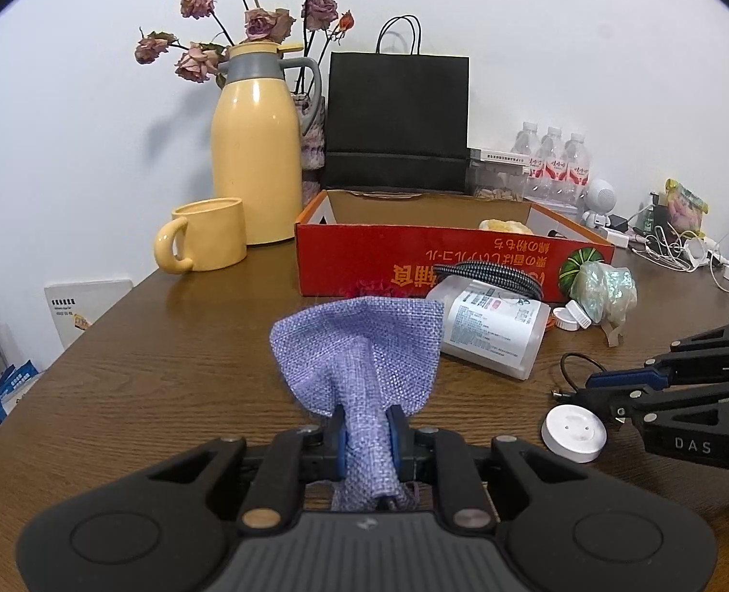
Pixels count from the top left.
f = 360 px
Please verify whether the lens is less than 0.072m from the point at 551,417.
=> no
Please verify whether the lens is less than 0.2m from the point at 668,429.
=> yes
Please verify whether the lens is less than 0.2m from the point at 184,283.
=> no
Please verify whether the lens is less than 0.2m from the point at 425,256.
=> no
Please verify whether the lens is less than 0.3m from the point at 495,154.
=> no
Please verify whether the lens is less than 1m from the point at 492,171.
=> yes
